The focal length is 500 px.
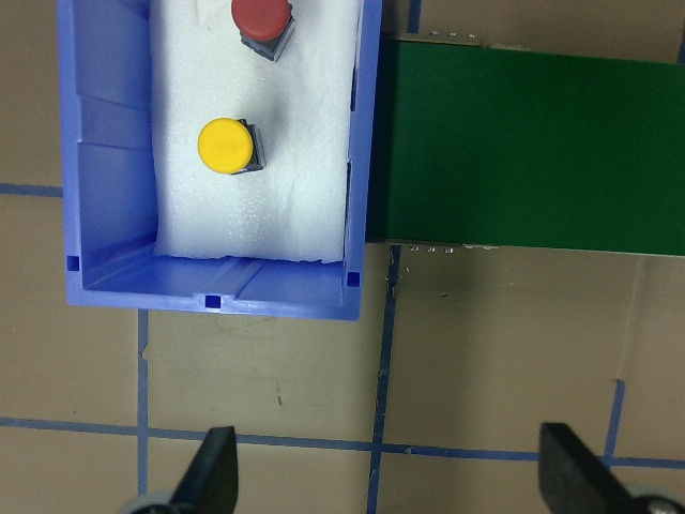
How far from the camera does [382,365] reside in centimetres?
49.0

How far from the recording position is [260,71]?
1.349ft

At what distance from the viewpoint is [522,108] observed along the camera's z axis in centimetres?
38.0

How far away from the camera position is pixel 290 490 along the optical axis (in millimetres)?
514

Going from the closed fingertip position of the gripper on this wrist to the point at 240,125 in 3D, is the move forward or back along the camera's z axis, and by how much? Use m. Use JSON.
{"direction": "forward", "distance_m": 0.185}

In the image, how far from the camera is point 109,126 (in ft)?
1.165

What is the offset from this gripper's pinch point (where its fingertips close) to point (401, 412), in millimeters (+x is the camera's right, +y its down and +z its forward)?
(44, 97, 339)

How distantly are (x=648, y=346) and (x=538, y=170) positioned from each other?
0.237 metres

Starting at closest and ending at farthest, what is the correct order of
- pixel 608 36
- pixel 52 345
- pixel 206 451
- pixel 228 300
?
pixel 206 451
pixel 228 300
pixel 608 36
pixel 52 345

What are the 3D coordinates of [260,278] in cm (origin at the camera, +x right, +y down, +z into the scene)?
(-6.6, 1.6, 38.7)

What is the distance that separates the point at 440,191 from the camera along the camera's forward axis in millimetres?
389

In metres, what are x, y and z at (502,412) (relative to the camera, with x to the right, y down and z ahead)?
(0.158, 0.155, 0.500)

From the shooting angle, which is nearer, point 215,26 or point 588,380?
point 215,26

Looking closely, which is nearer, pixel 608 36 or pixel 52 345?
pixel 608 36

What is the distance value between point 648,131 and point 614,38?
0.112 metres

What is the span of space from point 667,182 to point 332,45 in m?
0.289

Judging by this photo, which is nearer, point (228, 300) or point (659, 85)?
point (228, 300)

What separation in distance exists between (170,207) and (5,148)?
17.0 cm

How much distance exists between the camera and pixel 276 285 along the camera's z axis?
0.374m

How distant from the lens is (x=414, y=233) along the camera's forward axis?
393mm

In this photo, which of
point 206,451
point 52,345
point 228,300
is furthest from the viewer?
point 52,345

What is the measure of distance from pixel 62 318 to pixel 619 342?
0.544 meters

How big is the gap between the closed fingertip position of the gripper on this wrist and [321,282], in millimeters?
237

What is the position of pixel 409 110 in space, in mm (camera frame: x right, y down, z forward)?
(49, -113, 379)

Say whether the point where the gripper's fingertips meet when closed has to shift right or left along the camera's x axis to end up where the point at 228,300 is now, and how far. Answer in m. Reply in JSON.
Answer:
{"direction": "left", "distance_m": 0.091}

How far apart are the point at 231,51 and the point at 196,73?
0.034 m

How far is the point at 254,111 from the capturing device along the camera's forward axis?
41.7 centimetres
